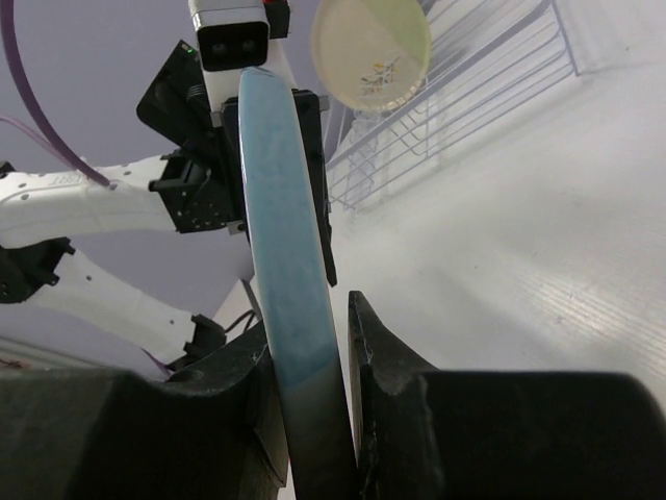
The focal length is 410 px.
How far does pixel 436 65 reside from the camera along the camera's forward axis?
693 mm

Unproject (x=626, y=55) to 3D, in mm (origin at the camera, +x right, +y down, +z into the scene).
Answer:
(287, -193, 406)

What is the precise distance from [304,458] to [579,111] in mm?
455

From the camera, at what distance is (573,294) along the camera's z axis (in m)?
0.337

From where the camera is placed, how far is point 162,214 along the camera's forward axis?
1.247 ft

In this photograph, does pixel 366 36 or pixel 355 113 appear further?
pixel 355 113

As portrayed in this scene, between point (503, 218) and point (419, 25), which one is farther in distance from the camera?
point (419, 25)

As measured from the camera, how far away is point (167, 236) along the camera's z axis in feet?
2.724

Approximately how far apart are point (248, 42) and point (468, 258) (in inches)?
12.38

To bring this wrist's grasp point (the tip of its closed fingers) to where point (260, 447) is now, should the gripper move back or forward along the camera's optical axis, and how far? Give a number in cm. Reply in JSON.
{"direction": "back", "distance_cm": 6.7}

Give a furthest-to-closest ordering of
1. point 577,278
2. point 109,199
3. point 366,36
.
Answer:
point 366,36 > point 109,199 > point 577,278

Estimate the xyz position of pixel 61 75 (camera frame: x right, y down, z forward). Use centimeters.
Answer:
(-45.1, -27.8, 65.1)

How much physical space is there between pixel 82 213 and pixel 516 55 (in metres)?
0.551

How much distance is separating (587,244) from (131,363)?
0.882 meters

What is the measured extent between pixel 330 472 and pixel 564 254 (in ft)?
1.111

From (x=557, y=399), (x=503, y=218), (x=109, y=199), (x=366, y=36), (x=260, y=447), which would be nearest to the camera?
(x=557, y=399)

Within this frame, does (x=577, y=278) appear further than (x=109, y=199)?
No

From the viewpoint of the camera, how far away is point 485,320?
15.40 inches

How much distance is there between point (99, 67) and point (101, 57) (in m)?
0.015

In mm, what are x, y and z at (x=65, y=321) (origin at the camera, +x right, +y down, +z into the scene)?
(-535, 142, 783)

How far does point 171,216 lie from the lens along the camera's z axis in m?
0.381

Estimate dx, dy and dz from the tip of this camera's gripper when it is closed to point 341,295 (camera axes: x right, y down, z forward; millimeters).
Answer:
(6, 50, 445)

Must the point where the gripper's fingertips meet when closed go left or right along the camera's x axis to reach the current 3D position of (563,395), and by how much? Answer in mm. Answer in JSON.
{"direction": "right", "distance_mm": 23}

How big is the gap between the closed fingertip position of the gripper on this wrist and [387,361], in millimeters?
69

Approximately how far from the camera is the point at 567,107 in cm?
43.3

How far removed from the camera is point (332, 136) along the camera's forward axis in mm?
871

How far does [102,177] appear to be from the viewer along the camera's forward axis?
37.7cm
